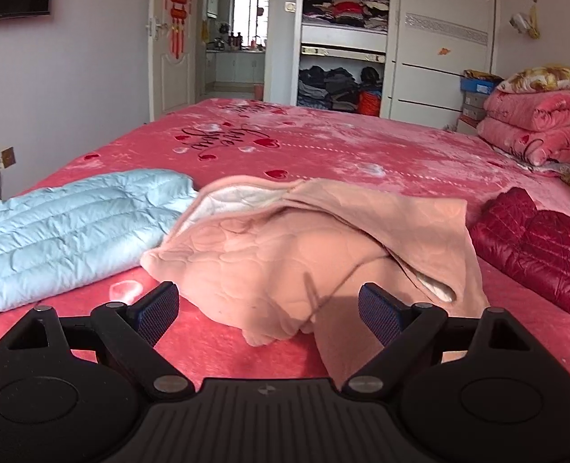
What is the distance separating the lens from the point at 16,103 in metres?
1.094

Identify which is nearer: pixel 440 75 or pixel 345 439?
pixel 345 439

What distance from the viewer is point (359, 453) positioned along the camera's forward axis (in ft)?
0.151

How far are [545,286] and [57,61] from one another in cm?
202.0

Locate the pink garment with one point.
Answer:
(289, 246)

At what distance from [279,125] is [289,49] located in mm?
1709

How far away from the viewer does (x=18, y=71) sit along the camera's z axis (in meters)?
1.038

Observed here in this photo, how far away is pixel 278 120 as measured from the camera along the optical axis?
3.232 ft

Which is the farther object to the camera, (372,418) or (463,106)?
(463,106)

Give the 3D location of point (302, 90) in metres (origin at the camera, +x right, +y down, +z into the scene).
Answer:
(0.137, -1.049, 2.338)

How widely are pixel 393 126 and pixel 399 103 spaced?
4.433 ft

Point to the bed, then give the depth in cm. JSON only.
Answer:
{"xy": [334, 138], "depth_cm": 83.0}

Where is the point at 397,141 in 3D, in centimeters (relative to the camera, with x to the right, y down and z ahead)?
(31.7, -24.7, 87.5)

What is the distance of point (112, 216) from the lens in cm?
32.4

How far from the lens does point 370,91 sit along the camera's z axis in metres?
2.282

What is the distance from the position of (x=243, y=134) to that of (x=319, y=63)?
6.594 ft

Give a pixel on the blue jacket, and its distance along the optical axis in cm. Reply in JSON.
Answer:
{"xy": [56, 237], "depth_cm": 28.7}

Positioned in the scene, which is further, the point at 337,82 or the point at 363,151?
the point at 337,82

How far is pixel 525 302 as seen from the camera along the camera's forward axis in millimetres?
306

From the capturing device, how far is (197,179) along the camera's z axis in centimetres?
51.2
